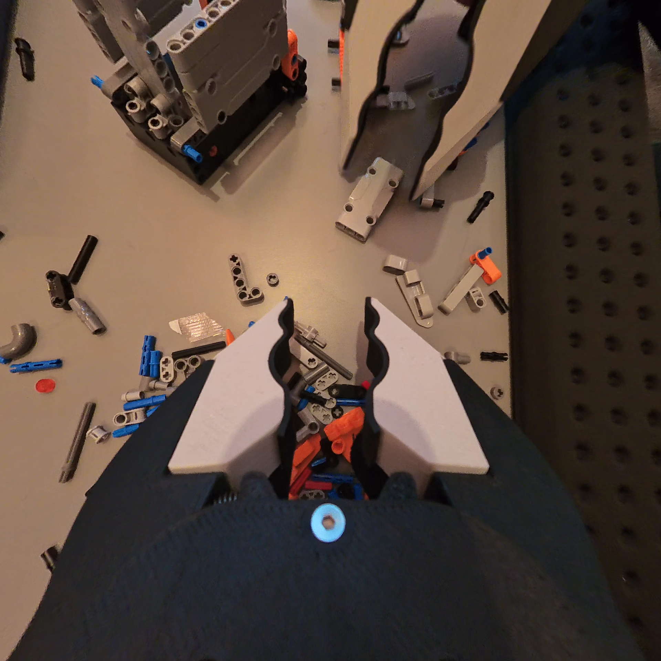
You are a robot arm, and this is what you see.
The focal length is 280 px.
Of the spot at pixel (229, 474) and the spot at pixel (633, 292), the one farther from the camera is the spot at pixel (633, 292).
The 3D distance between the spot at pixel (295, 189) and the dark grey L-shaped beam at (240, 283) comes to 76 millimetres.
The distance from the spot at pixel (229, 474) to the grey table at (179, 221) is 175 millimetres.
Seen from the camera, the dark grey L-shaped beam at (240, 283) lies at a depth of 176 millimetres.
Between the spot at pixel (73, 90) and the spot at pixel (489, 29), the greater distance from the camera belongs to the spot at pixel (73, 90).
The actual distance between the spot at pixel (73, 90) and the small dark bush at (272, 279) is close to 188 millimetres.
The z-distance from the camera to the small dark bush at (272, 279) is 181 millimetres.
